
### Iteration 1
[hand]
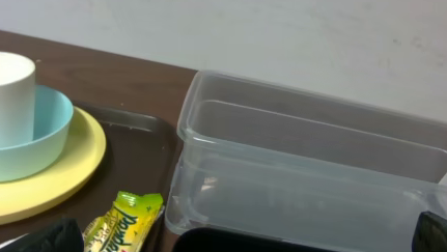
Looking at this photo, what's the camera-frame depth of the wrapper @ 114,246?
That's 248 millimeters.

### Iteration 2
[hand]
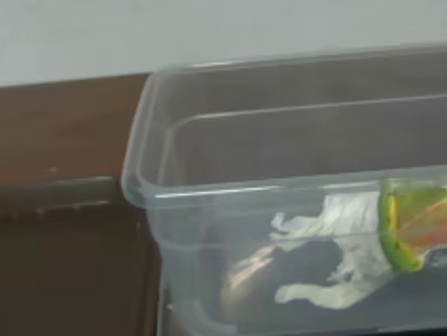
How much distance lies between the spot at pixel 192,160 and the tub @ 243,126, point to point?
Roughly 37 millimeters.
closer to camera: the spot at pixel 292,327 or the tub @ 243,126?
The spot at pixel 292,327 sits closer.
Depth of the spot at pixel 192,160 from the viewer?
370 millimeters, roughly.
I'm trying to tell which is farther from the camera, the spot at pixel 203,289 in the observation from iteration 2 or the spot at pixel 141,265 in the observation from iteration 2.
I'd go with the spot at pixel 141,265 in the observation from iteration 2.
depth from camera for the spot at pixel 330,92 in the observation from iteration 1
Estimated at 612 millimeters.
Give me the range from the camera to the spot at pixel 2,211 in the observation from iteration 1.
Its depth is about 279 millimeters.
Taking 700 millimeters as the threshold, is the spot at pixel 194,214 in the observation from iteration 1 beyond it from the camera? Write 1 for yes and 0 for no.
0
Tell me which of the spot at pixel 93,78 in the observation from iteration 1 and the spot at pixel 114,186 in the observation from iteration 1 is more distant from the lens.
The spot at pixel 93,78 in the observation from iteration 1 is further away.
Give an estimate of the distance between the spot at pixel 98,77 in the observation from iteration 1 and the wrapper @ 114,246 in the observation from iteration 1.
About 333 millimeters, straight-line.
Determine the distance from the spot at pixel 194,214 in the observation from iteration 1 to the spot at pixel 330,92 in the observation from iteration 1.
It's about 406 millimeters.
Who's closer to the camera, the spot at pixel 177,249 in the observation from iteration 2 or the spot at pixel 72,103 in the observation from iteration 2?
The spot at pixel 177,249 in the observation from iteration 2 is closer.
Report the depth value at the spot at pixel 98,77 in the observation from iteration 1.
Around 518 millimeters.
